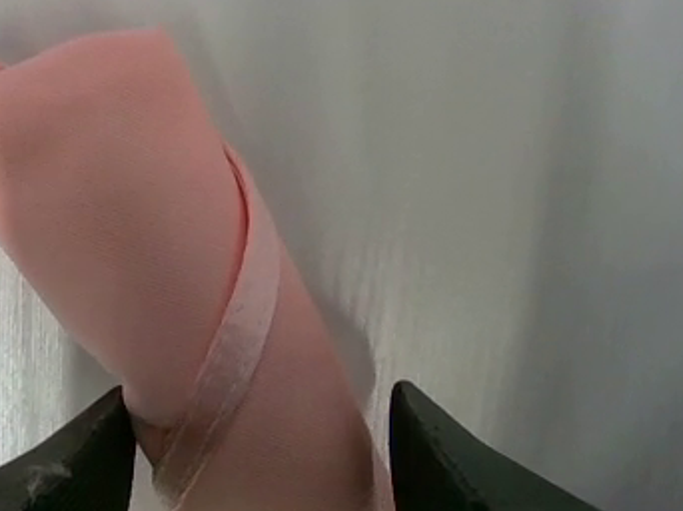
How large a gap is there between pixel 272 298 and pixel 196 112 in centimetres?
3.5

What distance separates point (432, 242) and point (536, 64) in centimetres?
4.0

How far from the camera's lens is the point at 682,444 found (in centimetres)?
18.0

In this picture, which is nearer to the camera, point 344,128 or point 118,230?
point 118,230

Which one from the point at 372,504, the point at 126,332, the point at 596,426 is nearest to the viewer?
the point at 126,332

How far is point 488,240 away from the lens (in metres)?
0.162

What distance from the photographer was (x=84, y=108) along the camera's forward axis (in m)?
0.126

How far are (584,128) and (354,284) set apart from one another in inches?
2.19

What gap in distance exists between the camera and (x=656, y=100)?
166 mm

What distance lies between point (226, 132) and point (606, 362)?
3.70 inches

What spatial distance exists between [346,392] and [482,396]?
38 mm

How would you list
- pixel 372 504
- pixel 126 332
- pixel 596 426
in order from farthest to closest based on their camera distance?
pixel 596 426
pixel 372 504
pixel 126 332

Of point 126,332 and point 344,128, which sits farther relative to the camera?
point 344,128

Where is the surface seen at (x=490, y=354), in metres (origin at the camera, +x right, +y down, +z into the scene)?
(0.031, 0.021, 0.166)

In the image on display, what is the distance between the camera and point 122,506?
128mm

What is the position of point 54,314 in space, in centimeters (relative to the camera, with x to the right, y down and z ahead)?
(-4.9, 1.0, 13.1)

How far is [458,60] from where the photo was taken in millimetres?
155

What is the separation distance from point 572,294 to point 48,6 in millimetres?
117

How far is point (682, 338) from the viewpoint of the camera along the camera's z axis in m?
0.176

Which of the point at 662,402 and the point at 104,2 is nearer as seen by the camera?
the point at 104,2

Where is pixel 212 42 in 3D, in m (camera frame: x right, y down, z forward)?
(-0.024, -0.039, 0.144)

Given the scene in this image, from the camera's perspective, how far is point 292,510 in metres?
0.137

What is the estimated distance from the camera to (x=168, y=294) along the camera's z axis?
0.412ft
